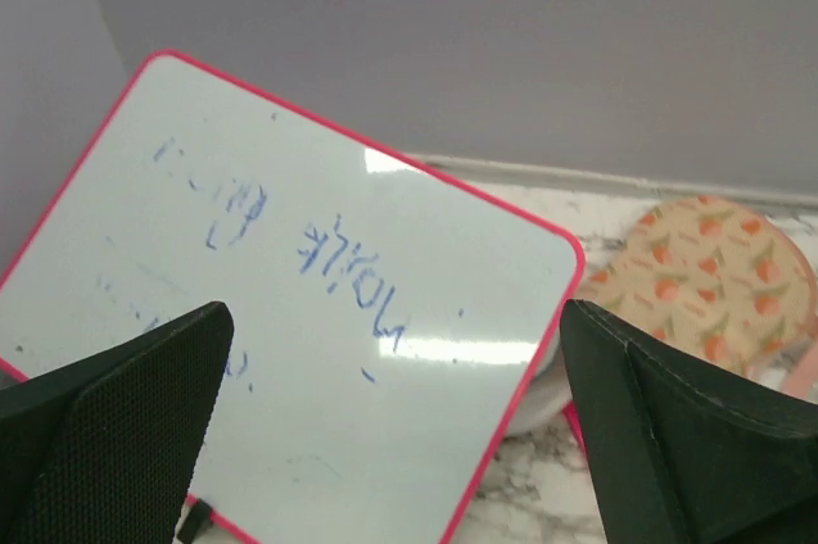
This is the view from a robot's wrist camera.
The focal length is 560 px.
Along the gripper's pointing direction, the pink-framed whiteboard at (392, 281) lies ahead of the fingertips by 159 millimetres.
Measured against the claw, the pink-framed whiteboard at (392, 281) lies left.
